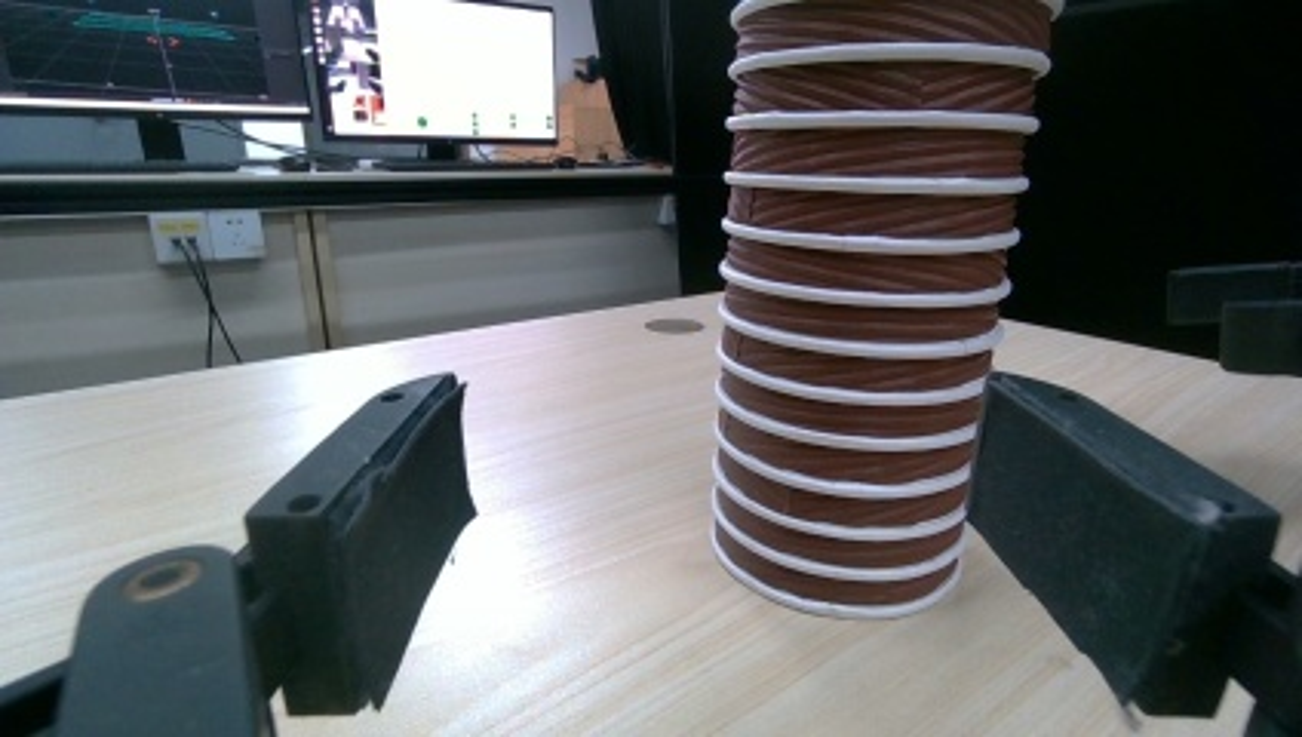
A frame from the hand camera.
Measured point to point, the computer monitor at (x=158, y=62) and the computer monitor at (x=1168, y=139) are 1733 mm apart.
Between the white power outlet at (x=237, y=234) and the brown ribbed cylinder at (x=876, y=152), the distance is 1334 mm.
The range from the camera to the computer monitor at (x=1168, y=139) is 673 mm.
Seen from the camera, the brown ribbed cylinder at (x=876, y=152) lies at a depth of 165 mm.
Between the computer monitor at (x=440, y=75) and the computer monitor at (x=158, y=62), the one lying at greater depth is the computer monitor at (x=440, y=75).
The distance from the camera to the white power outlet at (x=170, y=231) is 1146 mm.
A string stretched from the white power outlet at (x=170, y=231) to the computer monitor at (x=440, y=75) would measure 756 mm.
